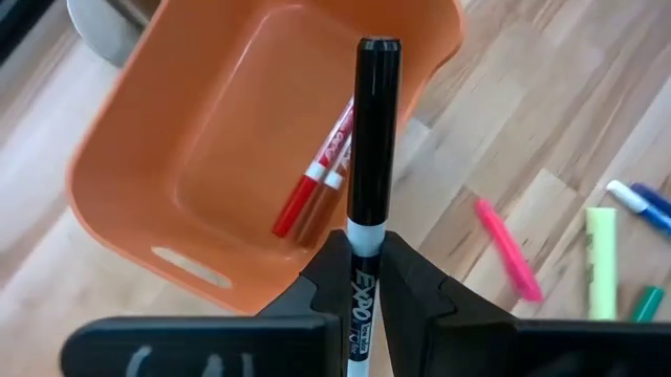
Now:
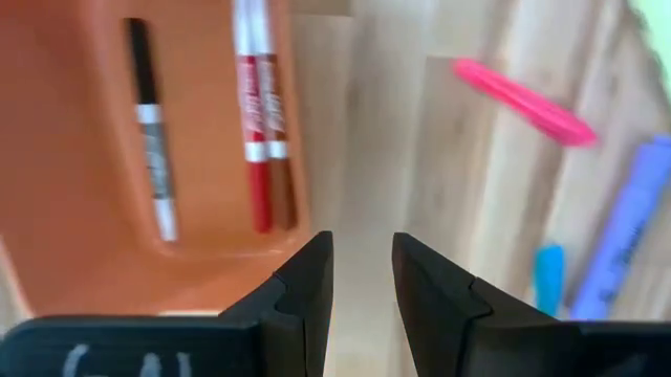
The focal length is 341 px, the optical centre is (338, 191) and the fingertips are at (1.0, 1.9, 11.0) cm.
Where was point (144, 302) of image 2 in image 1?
[140, 229]
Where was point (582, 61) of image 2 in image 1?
[550, 245]
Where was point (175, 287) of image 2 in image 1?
[167, 232]
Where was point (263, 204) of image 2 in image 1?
[290, 213]
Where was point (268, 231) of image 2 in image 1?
[282, 235]
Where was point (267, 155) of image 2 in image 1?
[322, 179]
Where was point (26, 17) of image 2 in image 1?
out of view
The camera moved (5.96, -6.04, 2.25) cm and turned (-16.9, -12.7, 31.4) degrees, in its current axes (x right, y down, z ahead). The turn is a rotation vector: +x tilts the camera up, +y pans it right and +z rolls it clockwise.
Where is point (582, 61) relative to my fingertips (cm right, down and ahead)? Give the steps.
In image 1: (550, 245)
Lens distortion: small
Corrected for the turn = (550, 245) rotated by (16.9, 12.7, -31.4) degrees = (653, -25)
Parallax in y = -25 - 61 = -86 px
Pixels from centre = -25 - 191 = -216 px
Depth = (focal length × move down - pixels from centre × move ahead) / parallax = (341 × (-6.04) - (-216) × 2.25) / (-86) = (-2059.64 - (-486)) / (-86) = -1573.64 / (-86) = 18.3 cm
Right of the camera ≈ 13.3 cm
Down from the camera ≈ -7.1 cm
Offset = (right, down, depth) - fingertips = (13.3, -7.1, 18.3) - (1.0, 1.9, 11.0) = (12.3, -9.0, 7.3) cm
Between the fingers? no
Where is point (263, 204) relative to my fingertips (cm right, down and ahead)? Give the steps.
In image 1: (290, 213)
Lens distortion: small
Corrected for the turn = (290, 213) rotated by (16.9, 12.7, -31.4) degrees = (354, 118)
Parallax in x = 354 - 263 = 91 px
Pixels from centre = 354 - 338 = 16 px
Depth = (focal length × move right - pixels from centre × move ahead) / parallax = (341 × 5.96 - 16 × 2.25) / 91 = (2032.36 - 36) / 91 = 1996.36 / 91 = 21.9 cm
Right of the camera = (x - centre x) × depth / focal length = (263 - 338) × 21.9 / 341 = -4.8 cm
Down from the camera = (y - centre y) × depth / focal length = (204 - 191) × 21.9 / 341 = 0.8 cm
Offset = (right, down, depth) - fingertips = (-4.8, 0.8, 21.9) - (1.0, 1.9, 11.0) = (-5.8, -1.1, 10.9) cm
Between the fingers? no
